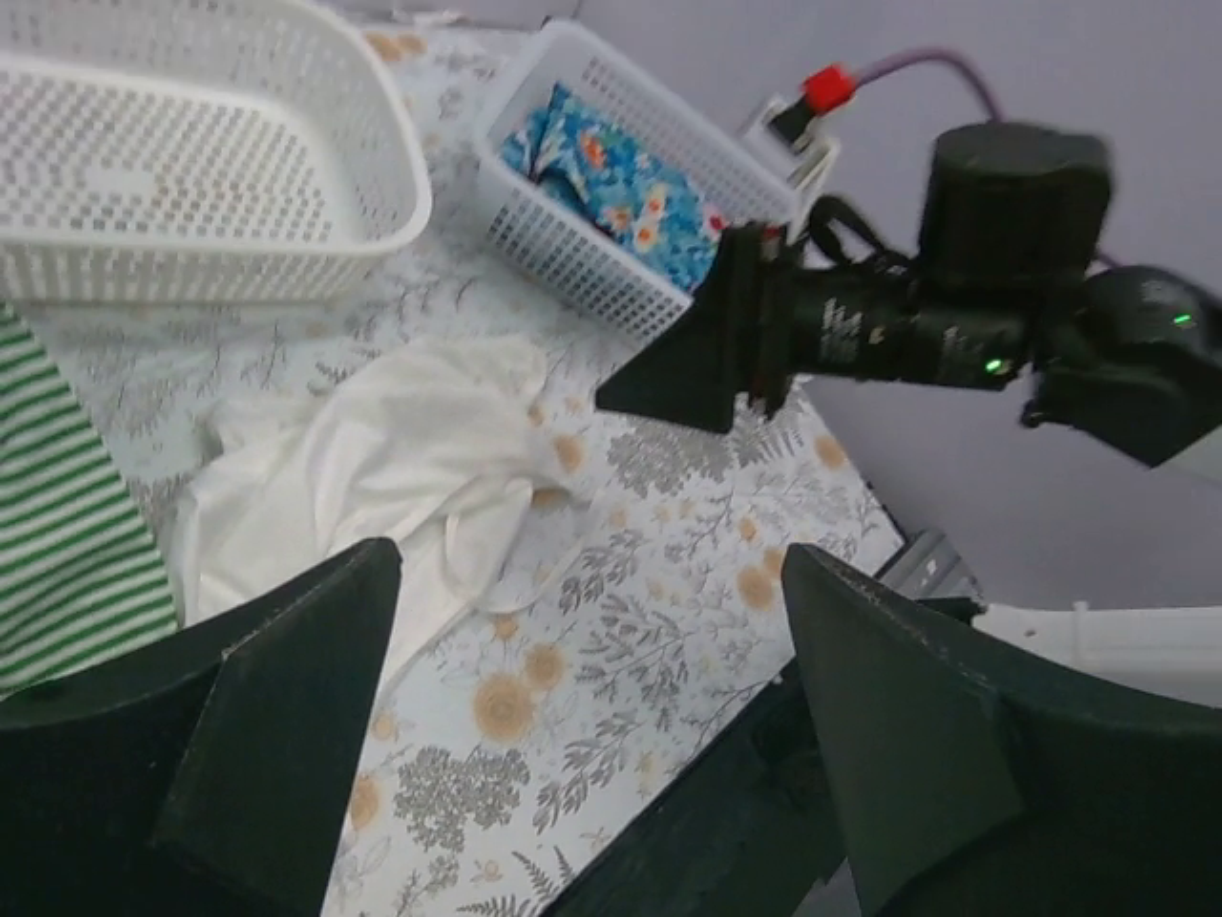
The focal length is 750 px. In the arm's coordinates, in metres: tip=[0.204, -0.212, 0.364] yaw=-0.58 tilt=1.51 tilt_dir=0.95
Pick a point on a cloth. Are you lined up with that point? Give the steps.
Cloth: pixel (86, 597)
Spot straight below the gripper: (256, 819)
Gap right in the picture ≈ -0.107 m
Gap up in the picture ≈ 0.081 m
Picture right, in the arm's axes = (cos(yaw), sin(yaw)) = (cos(-0.58), sin(-0.58)) = (0.836, -0.548)
Picture up, in the arm's axes = (-sin(yaw), cos(yaw)) = (0.548, 0.836)
Move = gap right × picture right + gap up × picture up = -0.107 × (0.836, -0.548) + 0.081 × (0.548, 0.836) = (-0.045, 0.126) m
Target = tip + move = (0.204, -0.212) + (-0.045, 0.126) = (0.159, -0.086) m
Distance to move = √((-0.045)² + 0.126²) = 0.134 m
Lined up (within 0.02 m)? 0.134 ≥ 0.02, so no
